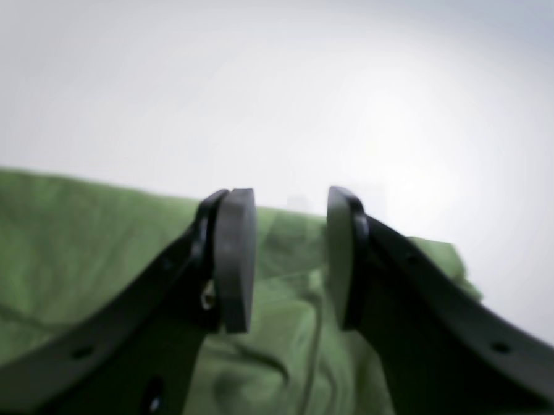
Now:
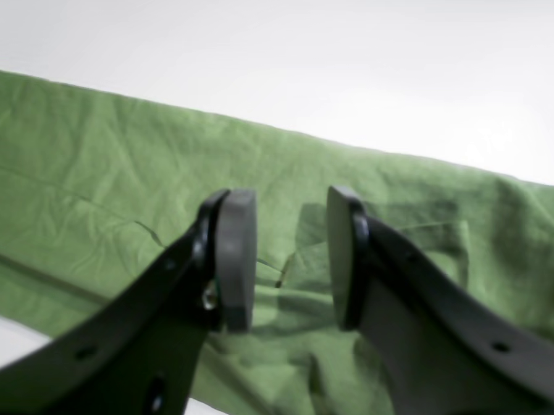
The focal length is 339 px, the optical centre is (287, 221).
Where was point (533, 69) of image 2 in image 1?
[272, 73]
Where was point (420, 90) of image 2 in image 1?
[174, 100]
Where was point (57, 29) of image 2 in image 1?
out of view
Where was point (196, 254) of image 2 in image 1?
on the gripper
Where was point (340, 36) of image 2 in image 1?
[94, 50]
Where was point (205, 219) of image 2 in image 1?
on the gripper
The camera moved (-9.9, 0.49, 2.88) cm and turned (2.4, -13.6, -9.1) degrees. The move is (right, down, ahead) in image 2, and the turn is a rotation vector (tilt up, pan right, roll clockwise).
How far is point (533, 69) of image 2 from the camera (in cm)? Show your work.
Match in image 1: (272, 73)
Lens distortion: small
Without the rotation = (272, 73) rotated by (-2.4, 13.6, 9.1) degrees = (376, 92)
Shift in x = 376 − 533 = -157 px
Pixels from centre = 376 − 287 = 89 px
Depth = (focal length × move right − pixels from centre × move ahead) / shift = (339 × (-9.9) − 89 × 2.88) / (-157) = (-3356.1 − 256.32) / (-157) = -3612.42 / (-157) = 23.0 cm
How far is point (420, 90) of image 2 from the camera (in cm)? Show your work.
Match in image 1: (174, 100)
Lens distortion: small
Without the rotation = (174, 100) rotated by (-2.4, 13.6, 9.1) degrees = (277, 111)
Shift in x = 277 − 420 = -143 px
Pixels from centre = 277 − 287 = -10 px
Depth = (focal length × move right − pixels from centre × move ahead) / shift = (339 × (-9.9) − (-10) × 2.88) / (-143) = (-3356.1 − (-28.8)) / (-143) = -3327.3 / (-143) = 23.3 cm
